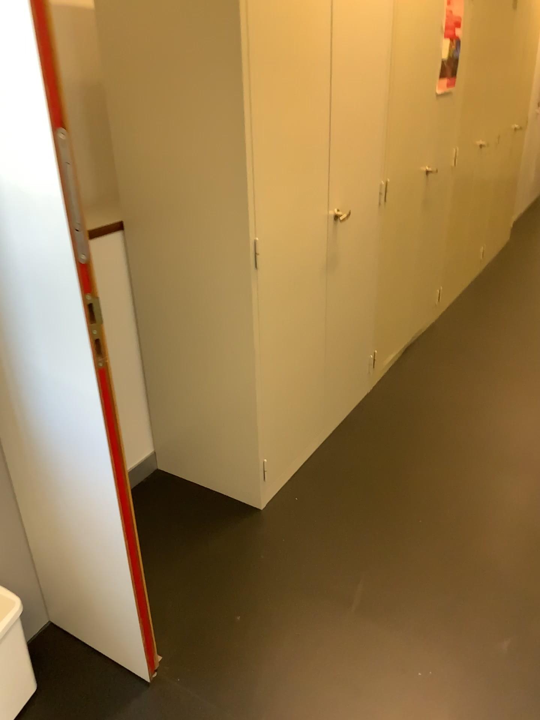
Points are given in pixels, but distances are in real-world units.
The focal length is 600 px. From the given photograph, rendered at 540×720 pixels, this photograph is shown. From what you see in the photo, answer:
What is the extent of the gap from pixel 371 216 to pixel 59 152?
1.69 m

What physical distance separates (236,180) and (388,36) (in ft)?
3.57

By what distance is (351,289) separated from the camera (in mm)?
2473

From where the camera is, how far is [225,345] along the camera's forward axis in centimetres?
195

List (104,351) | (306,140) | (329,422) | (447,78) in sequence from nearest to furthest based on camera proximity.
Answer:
1. (104,351)
2. (306,140)
3. (329,422)
4. (447,78)

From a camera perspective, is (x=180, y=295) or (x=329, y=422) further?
(x=329, y=422)

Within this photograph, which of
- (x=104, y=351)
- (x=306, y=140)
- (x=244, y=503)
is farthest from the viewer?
(x=244, y=503)

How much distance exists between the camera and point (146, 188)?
6.11ft

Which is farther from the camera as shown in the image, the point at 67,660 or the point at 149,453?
the point at 149,453

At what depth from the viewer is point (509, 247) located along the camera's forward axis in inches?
191

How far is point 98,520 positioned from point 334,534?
93 centimetres

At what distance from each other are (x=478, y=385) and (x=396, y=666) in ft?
5.40

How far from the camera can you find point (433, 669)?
1.58 m

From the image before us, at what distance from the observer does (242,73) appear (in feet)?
5.08

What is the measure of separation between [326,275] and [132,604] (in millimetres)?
1302

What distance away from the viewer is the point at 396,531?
205 centimetres

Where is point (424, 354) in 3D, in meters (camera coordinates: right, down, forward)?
(0.85, 0.01, 3.26)

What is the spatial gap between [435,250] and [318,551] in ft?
6.78

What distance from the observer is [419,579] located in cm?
185

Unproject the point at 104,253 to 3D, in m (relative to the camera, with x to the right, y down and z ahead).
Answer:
(-0.54, -0.33, 1.98)

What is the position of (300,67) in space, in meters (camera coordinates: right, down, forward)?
(0.10, -0.85, 1.78)

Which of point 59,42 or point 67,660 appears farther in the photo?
point 59,42

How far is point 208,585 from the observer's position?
6.10ft
